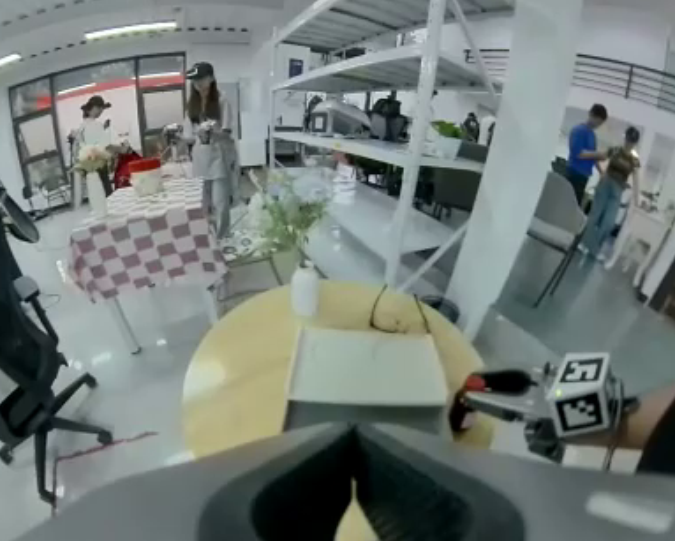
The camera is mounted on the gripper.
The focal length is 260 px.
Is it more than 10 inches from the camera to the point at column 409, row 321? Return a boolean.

true

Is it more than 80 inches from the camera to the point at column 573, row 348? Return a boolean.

false

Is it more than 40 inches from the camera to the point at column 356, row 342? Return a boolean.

false

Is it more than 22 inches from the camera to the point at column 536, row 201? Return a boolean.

true

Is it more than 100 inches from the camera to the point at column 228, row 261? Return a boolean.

false

